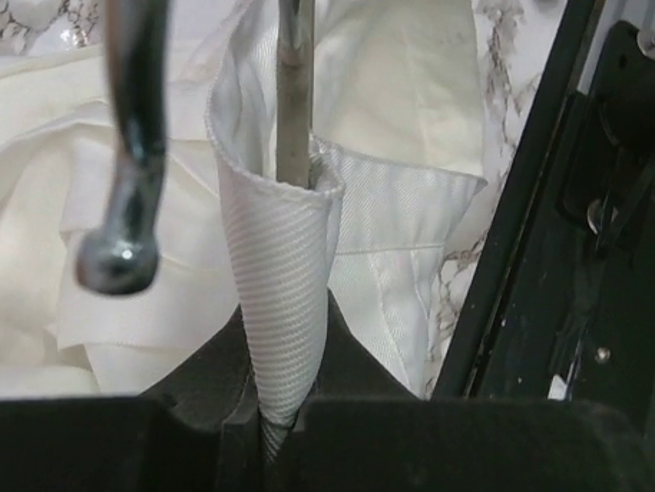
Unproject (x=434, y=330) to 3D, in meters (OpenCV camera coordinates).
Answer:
(0.067, 0.052, 0.351)

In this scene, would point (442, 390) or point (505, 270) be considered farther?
point (505, 270)

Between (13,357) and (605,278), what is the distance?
37.7 centimetres

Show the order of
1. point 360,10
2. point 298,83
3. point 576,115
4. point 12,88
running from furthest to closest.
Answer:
point 576,115 → point 12,88 → point 360,10 → point 298,83

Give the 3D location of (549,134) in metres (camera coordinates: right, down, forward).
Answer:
(0.171, -0.086, 0.429)

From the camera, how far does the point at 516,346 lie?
0.369m

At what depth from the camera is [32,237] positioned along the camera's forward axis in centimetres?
27.9

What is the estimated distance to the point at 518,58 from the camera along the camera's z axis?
16.97 inches

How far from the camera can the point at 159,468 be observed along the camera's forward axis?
0.137 ft

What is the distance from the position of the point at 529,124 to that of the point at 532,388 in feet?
0.636

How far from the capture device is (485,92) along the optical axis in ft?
1.347

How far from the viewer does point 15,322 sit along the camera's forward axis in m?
0.276

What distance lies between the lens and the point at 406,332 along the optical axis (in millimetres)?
192

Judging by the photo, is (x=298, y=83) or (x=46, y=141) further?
(x=46, y=141)

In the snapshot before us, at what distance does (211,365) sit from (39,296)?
8.94 inches

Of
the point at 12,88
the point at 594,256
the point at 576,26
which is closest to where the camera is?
the point at 12,88

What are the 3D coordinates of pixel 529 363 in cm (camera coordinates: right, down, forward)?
(13.2, 7.6, 36.8)

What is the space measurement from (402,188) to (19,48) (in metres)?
0.249

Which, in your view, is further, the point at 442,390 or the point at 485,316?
the point at 485,316

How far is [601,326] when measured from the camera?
0.389 m

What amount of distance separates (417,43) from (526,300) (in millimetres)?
208

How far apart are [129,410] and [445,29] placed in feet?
0.799

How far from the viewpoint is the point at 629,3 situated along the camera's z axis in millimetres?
490
